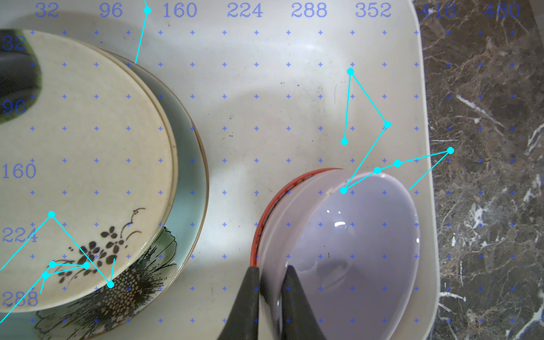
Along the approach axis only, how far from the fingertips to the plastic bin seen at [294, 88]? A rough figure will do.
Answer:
Roughly 14 centimeters
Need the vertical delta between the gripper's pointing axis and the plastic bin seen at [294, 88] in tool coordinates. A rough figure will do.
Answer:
Up 7 centimeters
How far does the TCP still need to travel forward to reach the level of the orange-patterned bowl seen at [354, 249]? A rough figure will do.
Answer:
Roughly 4 centimeters
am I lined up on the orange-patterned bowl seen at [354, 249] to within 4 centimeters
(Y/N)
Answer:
N
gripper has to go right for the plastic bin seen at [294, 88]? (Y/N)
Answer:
Y
